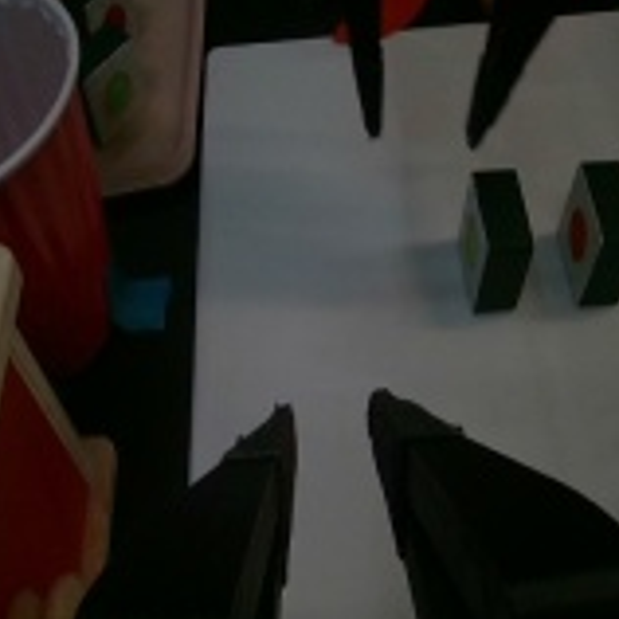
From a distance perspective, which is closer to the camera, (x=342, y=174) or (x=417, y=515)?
(x=417, y=515)

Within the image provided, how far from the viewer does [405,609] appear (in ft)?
0.720

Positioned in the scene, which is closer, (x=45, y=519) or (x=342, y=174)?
(x=45, y=519)

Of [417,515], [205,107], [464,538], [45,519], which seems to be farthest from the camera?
[205,107]

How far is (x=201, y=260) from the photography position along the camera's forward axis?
29.5cm

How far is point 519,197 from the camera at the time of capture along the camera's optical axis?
0.835ft

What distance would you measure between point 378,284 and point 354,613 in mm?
113

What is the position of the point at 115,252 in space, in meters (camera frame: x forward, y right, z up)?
(0.302, -0.096, 0.021)

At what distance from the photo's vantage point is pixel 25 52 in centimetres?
24.8

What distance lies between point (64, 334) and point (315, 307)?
0.355 feet

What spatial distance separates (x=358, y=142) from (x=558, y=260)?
0.365 feet

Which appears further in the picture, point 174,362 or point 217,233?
point 217,233

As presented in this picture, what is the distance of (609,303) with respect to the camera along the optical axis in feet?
0.881

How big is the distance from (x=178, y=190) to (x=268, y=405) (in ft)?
0.361

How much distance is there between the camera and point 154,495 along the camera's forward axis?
24.5cm

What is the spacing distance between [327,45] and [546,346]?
7.36 inches

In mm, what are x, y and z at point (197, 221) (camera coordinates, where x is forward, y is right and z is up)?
(307, -56, 33)

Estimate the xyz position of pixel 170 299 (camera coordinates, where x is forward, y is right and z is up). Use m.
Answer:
(0.288, -0.066, 0.003)

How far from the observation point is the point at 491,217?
253 millimetres

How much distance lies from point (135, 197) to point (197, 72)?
0.233 feet

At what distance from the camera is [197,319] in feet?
0.921

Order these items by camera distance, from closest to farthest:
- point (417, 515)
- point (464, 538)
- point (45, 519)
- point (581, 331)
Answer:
point (464, 538)
point (417, 515)
point (45, 519)
point (581, 331)

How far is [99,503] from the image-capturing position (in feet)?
0.784
